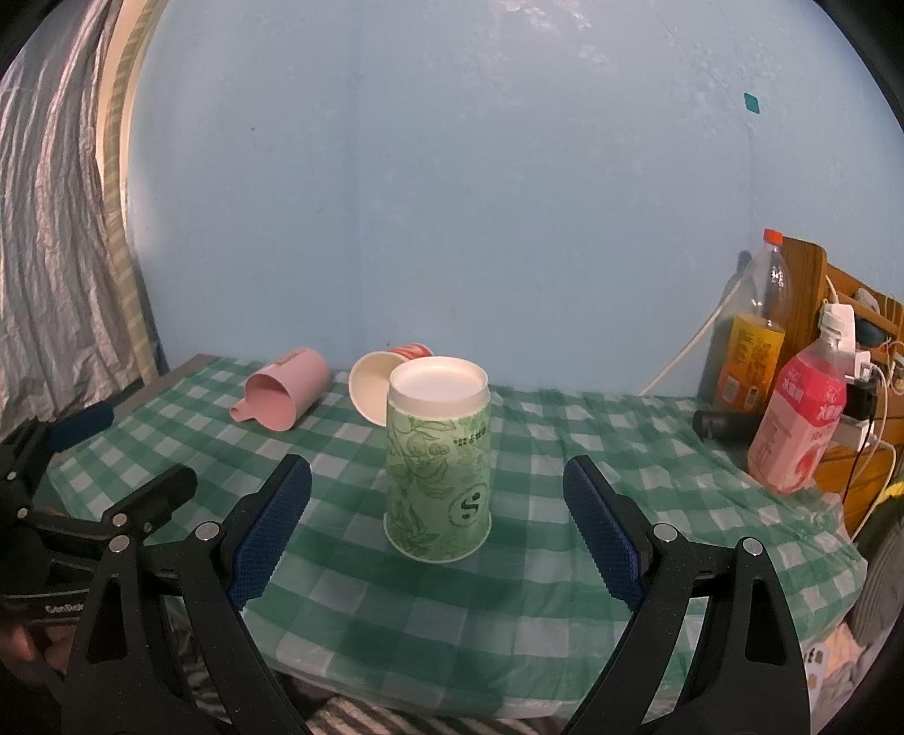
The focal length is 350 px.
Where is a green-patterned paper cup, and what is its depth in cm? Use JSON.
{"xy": [438, 401], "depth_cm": 18.2}
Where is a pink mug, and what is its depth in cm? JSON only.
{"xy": [274, 411], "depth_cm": 38.3}
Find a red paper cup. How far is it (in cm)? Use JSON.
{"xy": [368, 379], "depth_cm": 39.5}
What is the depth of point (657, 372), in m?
0.423
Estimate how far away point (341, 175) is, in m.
0.395
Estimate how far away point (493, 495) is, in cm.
28.6
